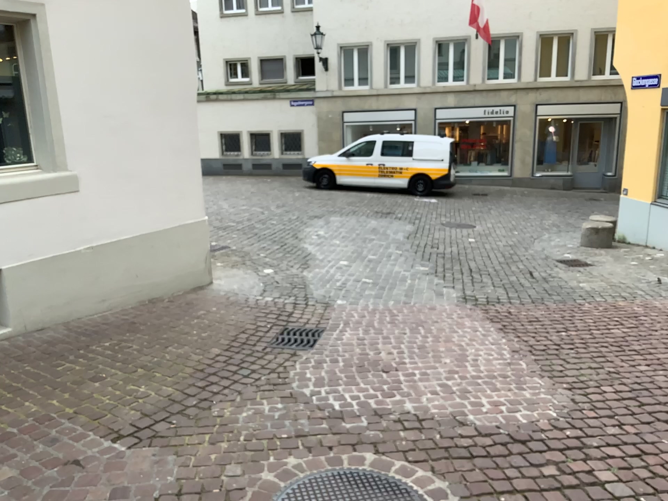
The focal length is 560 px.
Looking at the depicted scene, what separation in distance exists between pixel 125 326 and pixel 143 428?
1.95 metres

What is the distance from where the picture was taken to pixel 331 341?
465cm

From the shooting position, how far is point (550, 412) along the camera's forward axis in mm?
3389

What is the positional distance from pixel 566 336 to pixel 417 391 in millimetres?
1907

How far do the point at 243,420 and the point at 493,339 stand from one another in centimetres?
245

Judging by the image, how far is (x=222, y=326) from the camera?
4.98 m

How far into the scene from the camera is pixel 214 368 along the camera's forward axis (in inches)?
159

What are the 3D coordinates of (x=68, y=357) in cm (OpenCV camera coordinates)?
(-193, 79, 415)

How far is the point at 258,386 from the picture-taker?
3744 mm

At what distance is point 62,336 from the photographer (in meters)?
4.63

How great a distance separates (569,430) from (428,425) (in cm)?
79

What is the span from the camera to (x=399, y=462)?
2.82 metres

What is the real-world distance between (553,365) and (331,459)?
215cm

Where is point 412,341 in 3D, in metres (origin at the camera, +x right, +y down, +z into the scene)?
(0.70, 0.76, 4.67)

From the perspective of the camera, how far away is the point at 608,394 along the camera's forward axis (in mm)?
3666

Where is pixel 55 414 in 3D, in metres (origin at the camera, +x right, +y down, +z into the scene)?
(-1.60, 0.96, 3.27)

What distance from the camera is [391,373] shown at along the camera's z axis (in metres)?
3.99

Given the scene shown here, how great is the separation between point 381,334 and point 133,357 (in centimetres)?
204
